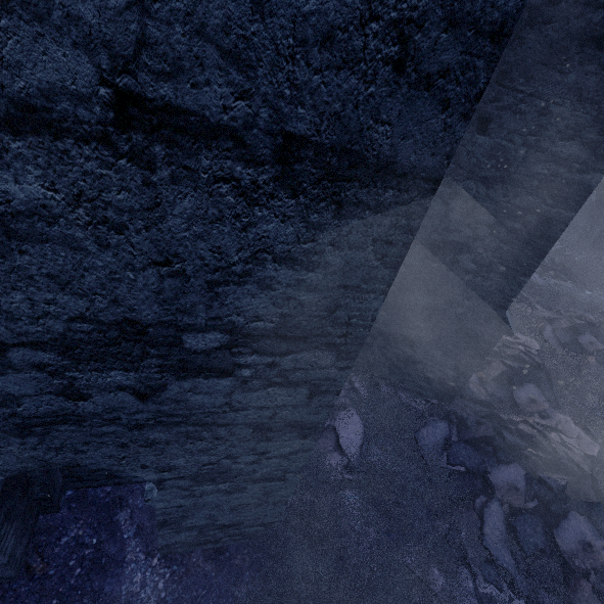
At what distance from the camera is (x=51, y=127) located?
1.00 metres

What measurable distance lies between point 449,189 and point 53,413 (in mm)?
4453

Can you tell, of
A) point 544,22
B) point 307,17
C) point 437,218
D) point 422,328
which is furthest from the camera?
point 422,328

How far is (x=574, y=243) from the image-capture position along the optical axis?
18.3 m

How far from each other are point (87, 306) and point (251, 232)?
2.55ft

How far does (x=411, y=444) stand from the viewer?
482 cm

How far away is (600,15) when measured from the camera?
2.93 m

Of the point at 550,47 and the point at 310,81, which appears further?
the point at 550,47

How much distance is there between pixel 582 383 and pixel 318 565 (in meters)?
7.41

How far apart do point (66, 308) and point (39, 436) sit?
1.01 m

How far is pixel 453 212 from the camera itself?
421 cm

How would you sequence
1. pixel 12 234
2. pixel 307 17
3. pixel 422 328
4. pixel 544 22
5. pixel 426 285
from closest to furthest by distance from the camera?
pixel 307 17 < pixel 12 234 < pixel 544 22 < pixel 426 285 < pixel 422 328

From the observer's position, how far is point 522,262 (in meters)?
4.12

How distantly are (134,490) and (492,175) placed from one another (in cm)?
561

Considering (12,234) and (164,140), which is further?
(12,234)

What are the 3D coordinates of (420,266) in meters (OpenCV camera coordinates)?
(1.71, -0.52, 4.69)

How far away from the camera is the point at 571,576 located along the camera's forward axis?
3.92 metres

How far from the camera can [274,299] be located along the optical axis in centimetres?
160

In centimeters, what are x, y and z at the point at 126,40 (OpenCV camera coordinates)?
(-49, -73, 91)

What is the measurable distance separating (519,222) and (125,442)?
181 inches

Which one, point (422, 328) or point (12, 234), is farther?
point (422, 328)

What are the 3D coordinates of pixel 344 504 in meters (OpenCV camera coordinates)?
(0.51, 2.38, 3.85)

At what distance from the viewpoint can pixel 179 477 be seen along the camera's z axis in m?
2.50
